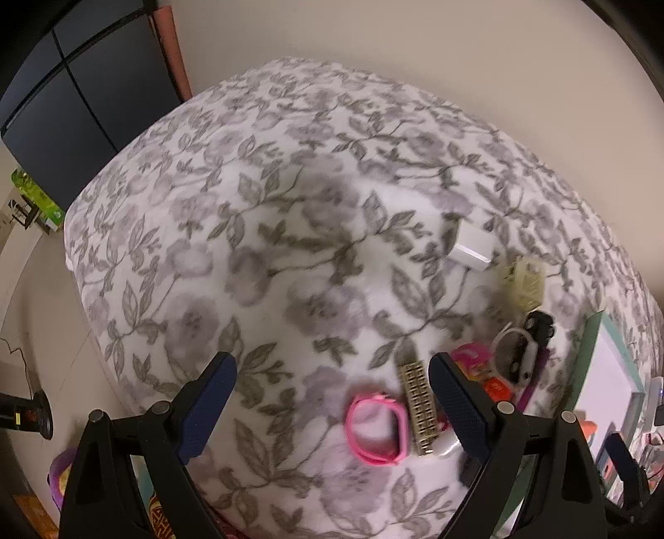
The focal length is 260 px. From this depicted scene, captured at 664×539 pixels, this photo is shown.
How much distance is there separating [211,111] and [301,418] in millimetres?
525

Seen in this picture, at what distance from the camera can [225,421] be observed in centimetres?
18.5

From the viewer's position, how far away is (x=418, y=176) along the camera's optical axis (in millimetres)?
283

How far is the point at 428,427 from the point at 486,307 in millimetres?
129

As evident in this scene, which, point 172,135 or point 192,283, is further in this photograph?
point 172,135

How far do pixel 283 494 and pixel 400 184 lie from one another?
13.43 inches

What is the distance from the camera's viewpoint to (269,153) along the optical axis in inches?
11.94

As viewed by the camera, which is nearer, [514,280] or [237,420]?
[237,420]

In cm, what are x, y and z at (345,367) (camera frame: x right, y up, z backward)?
(1.2, -6.8, -20.3)

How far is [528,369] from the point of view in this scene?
0.154 meters

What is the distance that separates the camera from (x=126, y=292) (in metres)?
0.231

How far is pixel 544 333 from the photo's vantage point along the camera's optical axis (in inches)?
6.90

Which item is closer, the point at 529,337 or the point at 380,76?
the point at 529,337

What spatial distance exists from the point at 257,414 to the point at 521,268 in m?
0.289

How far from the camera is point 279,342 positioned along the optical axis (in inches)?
8.32

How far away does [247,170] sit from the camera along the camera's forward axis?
0.952ft

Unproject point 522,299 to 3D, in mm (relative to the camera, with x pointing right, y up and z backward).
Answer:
(195, -15, -206)

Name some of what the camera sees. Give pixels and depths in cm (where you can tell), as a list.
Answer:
- blanket [270,249]: 24.5 cm
- pink band [376,431]
- cream comb [524,282]: 20.6 cm
- gold hair clip [419,404]: 17.6 cm
- white charger [473,247]: 21.7 cm
- dark cabinet [62,95]
